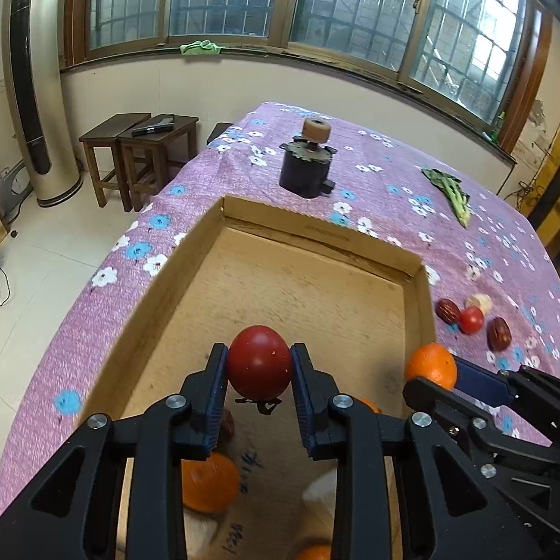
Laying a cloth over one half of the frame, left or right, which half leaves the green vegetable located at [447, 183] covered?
right
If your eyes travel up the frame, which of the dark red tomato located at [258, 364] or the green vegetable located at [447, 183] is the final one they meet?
the green vegetable
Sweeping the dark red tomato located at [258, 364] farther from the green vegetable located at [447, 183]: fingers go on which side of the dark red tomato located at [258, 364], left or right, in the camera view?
right
